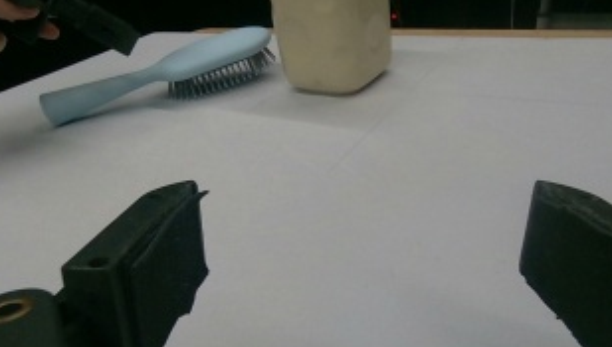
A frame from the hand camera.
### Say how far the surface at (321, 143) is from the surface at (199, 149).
Looks like 9 centimetres.

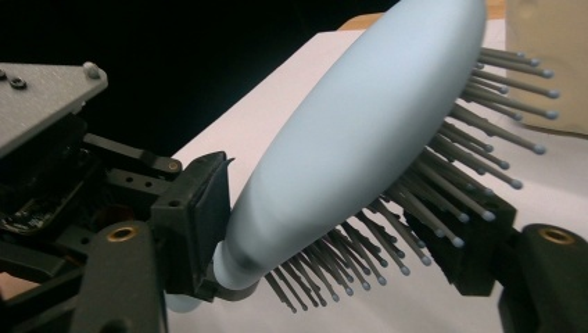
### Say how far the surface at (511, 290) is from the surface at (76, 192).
Looks like 17 centimetres.

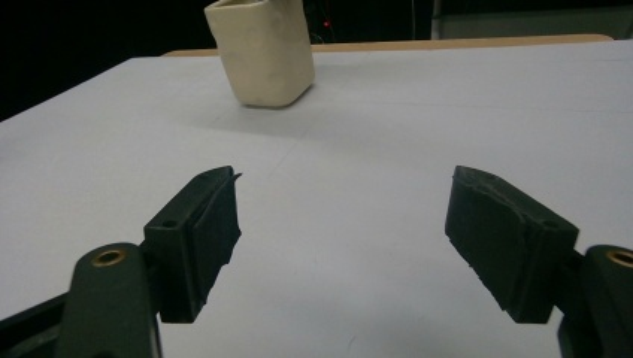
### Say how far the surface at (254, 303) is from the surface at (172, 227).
Looks like 12 centimetres.

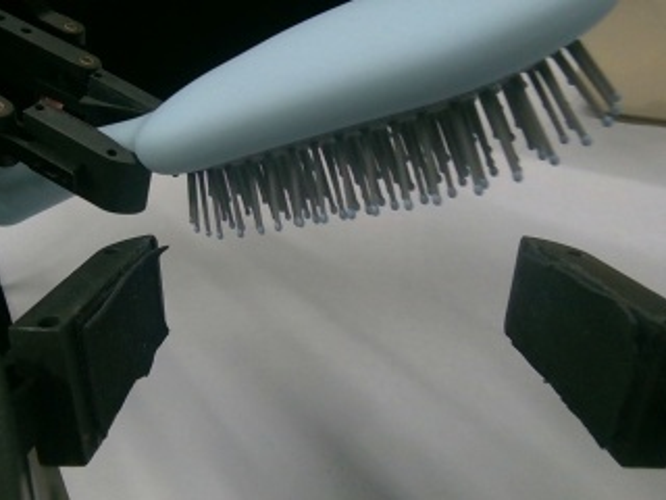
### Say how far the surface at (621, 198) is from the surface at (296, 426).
Looks like 18 centimetres.

